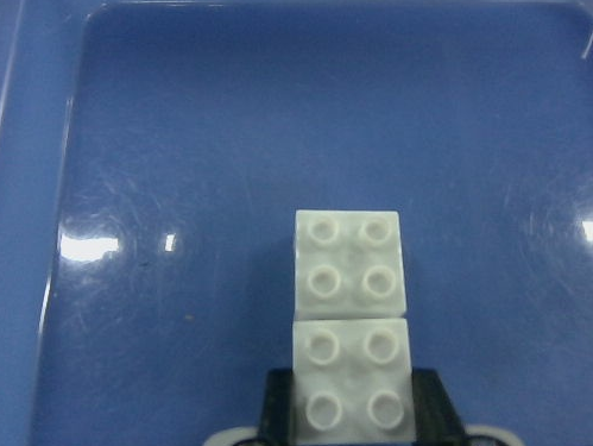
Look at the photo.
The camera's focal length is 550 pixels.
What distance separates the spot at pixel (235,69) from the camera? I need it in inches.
approx. 8.4 in
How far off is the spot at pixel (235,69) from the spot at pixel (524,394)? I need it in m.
approx. 0.152 m
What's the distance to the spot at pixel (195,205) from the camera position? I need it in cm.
approx. 18.8 cm
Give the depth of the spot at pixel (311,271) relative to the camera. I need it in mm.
approx. 156 mm
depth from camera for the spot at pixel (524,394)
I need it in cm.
approx. 16.5 cm
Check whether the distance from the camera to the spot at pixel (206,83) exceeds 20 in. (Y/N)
N
